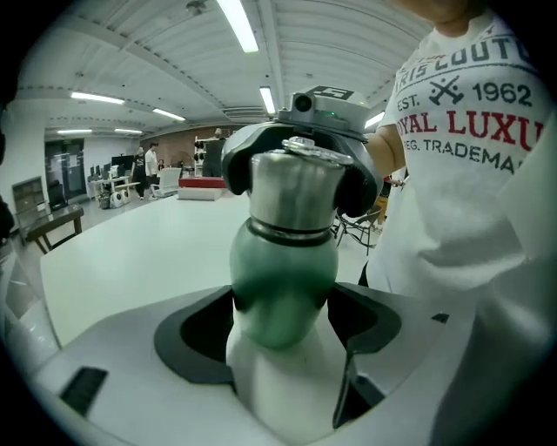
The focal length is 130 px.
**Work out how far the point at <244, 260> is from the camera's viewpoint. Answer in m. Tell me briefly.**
Measured from the camera, the point at <244, 260> is 0.079 m away.

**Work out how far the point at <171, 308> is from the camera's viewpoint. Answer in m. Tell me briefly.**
Measured from the camera, the point at <171, 308> is 0.055 m away.

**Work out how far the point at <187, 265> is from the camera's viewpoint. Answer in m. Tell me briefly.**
Measured from the camera, the point at <187, 265> is 0.166 m away.

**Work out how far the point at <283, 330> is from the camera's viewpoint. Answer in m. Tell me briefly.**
Measured from the camera, the point at <283, 330> is 0.091 m away.

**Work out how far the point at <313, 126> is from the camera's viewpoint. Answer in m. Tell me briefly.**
Measured from the camera, the point at <313, 126> is 0.104 m away.

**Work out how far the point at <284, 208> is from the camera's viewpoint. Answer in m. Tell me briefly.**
Measured from the camera, the point at <284, 208> is 0.067 m away.

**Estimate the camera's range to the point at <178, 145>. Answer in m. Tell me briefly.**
The point at <178, 145> is at a depth of 3.784 m.

